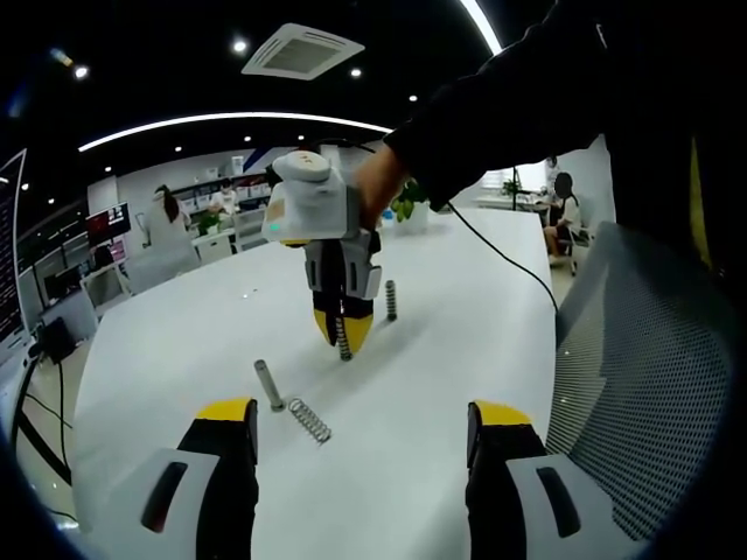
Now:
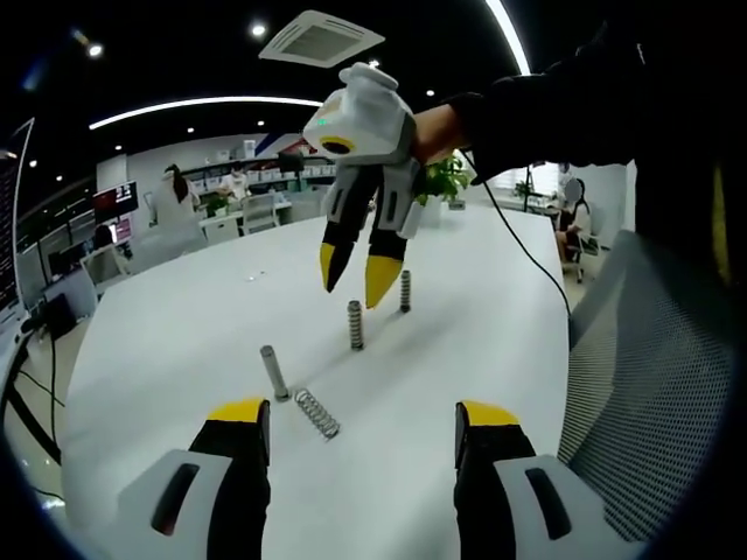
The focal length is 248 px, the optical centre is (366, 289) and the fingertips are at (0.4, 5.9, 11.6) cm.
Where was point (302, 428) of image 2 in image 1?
[296, 435]
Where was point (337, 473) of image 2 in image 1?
[330, 474]
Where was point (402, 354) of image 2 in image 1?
[391, 360]
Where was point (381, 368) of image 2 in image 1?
[371, 375]
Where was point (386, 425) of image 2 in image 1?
[376, 428]
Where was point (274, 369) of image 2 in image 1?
[268, 381]
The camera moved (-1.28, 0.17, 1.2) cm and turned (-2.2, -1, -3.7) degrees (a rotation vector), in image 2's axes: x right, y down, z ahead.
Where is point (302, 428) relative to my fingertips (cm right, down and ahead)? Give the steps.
In image 1: (296, 435)
Lens distortion: too large to triangulate
Depth by eye ~ 17.6 cm
Right of the camera ~ -5.3 cm
Down from the camera ~ 11.5 cm
From the fingertips = (right, down, depth) - fingertips = (-5.3, 11.5, 17.6) - (0.4, 5.9, 11.6) = (-5.7, 5.6, 6.0) cm
Would closing now pinch that exact spot? no
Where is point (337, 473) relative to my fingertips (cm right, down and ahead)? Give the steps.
In image 1: (330, 474)
Lens distortion: too large to triangulate
Depth by eye ~ 13.9 cm
Right of the camera ~ -2.0 cm
Down from the camera ~ 13.0 cm
From the fingertips = (right, down, depth) - fingertips = (-2.0, 13.0, 13.9) - (0.4, 5.9, 11.6) = (-2.4, 7.1, 2.3) cm
Would closing now pinch that exact spot? no
